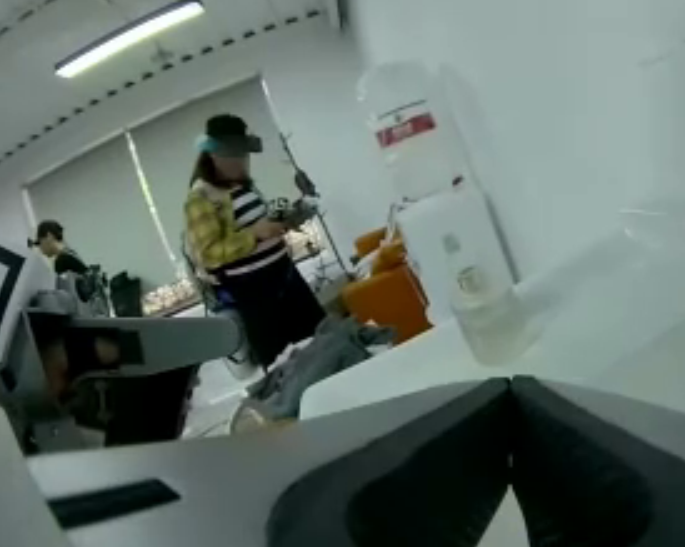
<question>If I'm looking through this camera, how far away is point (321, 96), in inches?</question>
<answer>Roughly 148.5 in.</answer>
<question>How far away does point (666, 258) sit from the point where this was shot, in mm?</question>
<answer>Roughly 348 mm.</answer>
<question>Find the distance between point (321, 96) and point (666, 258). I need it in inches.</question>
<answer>Roughly 154.2 in.</answer>
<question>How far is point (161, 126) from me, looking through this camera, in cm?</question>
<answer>Roughly 395.7 cm.</answer>
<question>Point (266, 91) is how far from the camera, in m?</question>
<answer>Roughly 3.780 m.</answer>
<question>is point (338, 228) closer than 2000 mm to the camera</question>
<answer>Nope.</answer>
